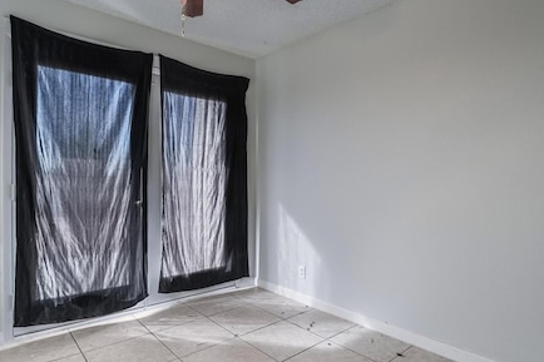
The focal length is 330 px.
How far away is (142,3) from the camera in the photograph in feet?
8.61

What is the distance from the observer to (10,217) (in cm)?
242

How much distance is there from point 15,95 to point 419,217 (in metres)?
3.01

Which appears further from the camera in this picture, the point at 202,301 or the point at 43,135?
the point at 202,301

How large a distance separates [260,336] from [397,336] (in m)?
1.05

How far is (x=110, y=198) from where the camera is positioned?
2.75 meters

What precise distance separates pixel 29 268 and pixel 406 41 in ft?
10.6

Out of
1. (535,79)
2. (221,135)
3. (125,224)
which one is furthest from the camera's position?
(221,135)

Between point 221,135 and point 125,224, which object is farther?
point 221,135

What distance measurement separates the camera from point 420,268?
235 centimetres

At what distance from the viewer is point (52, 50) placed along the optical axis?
8.24 ft

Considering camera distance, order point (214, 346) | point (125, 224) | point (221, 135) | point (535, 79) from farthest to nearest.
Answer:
point (221, 135) → point (125, 224) → point (214, 346) → point (535, 79)

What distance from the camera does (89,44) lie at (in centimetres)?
264

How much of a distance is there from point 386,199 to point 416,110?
71cm

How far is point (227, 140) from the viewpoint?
11.5 ft

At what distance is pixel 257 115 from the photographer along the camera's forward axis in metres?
3.75

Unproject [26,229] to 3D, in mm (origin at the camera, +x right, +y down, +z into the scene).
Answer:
(-1756, 353, 2413)

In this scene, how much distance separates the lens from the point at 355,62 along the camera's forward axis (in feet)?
9.06

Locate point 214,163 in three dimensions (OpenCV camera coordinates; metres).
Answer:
(-0.58, -0.18, 3.40)

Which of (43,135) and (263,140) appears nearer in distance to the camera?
(43,135)

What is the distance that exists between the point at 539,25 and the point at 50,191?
3399mm

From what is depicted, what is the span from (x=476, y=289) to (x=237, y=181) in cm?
236

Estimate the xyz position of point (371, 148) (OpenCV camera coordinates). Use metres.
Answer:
(0.82, -0.27, 2.65)
